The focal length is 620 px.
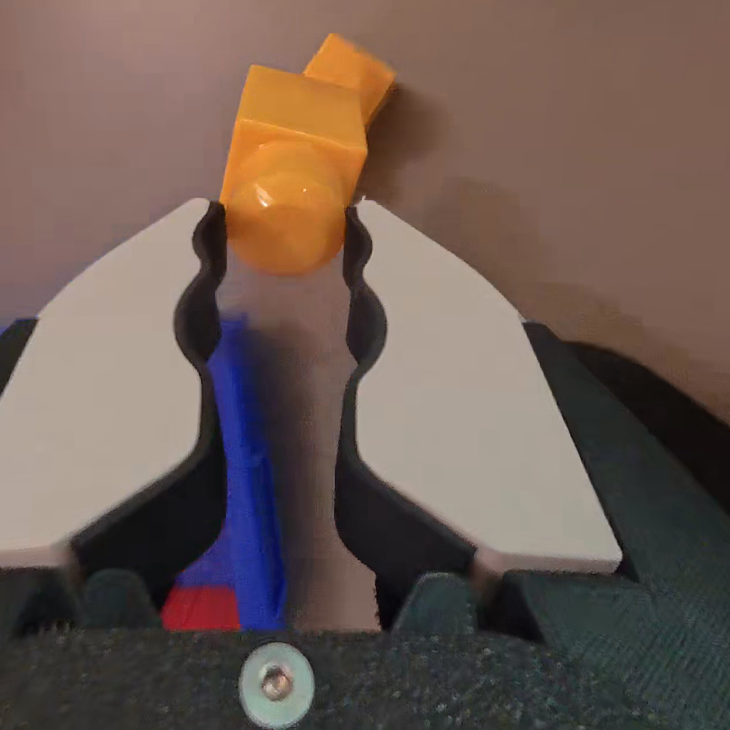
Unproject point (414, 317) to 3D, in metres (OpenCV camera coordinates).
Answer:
(0.007, -0.008, 0.096)

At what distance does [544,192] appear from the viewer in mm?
277

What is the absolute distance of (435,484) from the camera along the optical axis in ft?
0.244

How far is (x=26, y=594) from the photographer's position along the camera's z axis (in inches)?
2.35

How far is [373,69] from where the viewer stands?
0.736 ft

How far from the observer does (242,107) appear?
0.134 meters

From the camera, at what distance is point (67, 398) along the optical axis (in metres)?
0.077

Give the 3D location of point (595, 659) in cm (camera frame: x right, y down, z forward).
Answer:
(1.9, 2.4, 6.3)

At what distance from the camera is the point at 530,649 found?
0.059 m

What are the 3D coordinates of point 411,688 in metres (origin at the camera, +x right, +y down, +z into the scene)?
(0.003, 0.024, 0.055)

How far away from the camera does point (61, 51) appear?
0.866 feet

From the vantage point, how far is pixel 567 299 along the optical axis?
0.293 metres
